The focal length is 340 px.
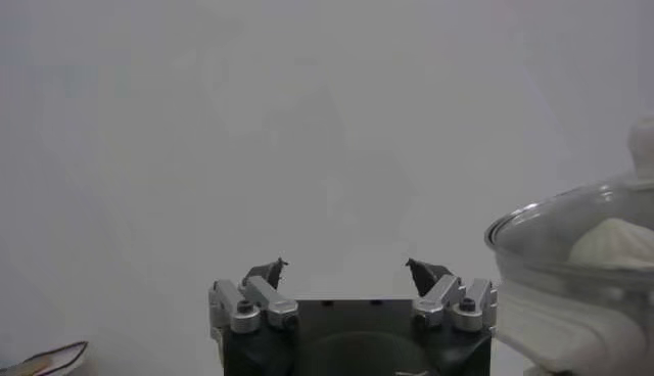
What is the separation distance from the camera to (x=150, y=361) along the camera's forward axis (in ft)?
1.842

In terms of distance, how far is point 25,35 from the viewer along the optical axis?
0.541 m

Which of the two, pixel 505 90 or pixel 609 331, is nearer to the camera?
pixel 609 331

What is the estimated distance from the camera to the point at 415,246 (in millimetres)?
566

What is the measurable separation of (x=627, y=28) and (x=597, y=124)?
0.168 meters

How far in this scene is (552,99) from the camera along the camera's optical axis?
1.840 ft

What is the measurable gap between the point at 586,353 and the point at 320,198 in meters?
0.437

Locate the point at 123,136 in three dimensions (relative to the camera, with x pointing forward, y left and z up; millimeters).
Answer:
(550, 339, 87)

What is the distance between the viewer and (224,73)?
551mm

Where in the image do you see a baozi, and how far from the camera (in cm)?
(613, 243), 26.3 cm

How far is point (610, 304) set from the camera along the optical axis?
152mm

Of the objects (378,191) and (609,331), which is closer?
(609,331)

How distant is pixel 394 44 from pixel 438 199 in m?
0.268

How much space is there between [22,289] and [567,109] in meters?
0.959

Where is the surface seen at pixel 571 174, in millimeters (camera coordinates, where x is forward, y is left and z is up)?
(563, -411, 26)

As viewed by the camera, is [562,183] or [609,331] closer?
[609,331]

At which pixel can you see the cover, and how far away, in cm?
(572, 220), 31.9 cm

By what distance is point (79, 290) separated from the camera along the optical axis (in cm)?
55.6

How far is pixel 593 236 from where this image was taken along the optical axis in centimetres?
28.6
